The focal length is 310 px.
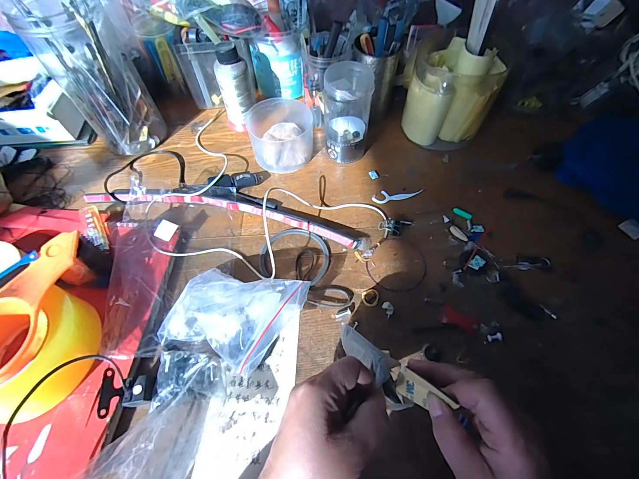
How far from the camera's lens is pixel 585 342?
328 mm

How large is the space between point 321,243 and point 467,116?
28.5cm

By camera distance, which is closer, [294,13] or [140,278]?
[140,278]

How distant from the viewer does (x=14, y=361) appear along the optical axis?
0.26 m

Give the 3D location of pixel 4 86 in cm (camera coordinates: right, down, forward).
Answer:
(-49.7, -24.1, 48.8)

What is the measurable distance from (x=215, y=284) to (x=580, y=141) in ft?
1.71

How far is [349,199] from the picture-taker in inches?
17.50

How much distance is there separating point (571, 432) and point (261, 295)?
12.65 inches

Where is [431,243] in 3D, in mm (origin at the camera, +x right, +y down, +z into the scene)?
(144, 5, 397)

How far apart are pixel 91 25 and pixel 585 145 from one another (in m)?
0.66

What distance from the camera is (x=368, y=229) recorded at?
41.3cm

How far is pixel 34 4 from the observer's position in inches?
15.90

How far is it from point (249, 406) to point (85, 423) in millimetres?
148

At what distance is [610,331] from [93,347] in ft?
1.76

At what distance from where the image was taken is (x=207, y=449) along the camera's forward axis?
0.28 meters

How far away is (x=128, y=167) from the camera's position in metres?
0.48

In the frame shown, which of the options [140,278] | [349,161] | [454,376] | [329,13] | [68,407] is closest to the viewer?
[454,376]

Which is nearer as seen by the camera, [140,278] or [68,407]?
[68,407]

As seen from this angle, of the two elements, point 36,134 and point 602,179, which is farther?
point 36,134

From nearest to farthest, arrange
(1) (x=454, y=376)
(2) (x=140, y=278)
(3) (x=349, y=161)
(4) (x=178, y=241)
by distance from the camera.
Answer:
(1) (x=454, y=376), (2) (x=140, y=278), (4) (x=178, y=241), (3) (x=349, y=161)

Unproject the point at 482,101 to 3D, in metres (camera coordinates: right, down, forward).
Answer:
(0.225, -0.190, 0.426)

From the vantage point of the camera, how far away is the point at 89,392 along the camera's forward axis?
0.969 feet

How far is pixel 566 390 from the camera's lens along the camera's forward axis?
30.4 cm
